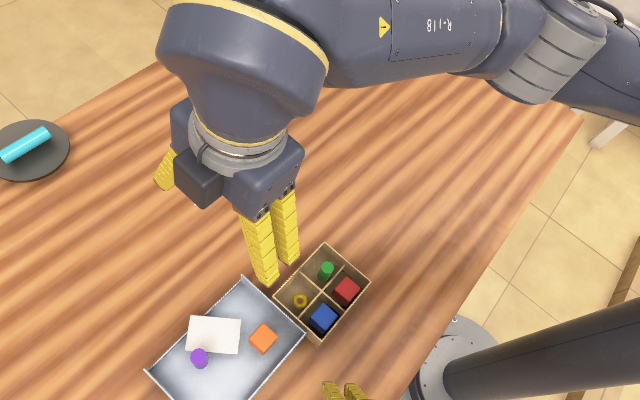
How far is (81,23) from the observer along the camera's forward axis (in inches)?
85.58

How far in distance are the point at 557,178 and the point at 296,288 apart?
74.76 inches

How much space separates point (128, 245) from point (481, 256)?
2.396ft

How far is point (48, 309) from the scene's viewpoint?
2.449 feet

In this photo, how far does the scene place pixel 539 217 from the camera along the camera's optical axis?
6.821 feet

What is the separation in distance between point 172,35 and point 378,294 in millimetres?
736

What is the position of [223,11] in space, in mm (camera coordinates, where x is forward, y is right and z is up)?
(191, -43, 84)

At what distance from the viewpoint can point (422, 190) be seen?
3.274ft

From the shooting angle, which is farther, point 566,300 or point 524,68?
point 566,300

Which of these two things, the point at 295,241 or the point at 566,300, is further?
the point at 566,300

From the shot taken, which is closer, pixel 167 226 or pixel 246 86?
pixel 246 86

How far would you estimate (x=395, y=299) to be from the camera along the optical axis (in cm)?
86.1

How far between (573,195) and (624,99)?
1.951 metres

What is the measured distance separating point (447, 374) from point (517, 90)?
1279 mm

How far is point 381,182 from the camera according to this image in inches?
38.95

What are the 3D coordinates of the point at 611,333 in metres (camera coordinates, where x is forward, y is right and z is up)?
(0.824, 0.558, -0.256)

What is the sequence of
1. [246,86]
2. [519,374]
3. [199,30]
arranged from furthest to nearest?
[519,374] > [246,86] > [199,30]

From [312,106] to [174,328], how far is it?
65.8 cm

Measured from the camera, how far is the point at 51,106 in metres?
1.917

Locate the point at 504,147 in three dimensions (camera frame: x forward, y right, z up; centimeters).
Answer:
(110.5, 47.4, 13.5)

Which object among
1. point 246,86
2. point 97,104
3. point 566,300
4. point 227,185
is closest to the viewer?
point 246,86

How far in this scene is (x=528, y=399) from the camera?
5.440 feet

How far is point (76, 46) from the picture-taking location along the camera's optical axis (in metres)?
2.099
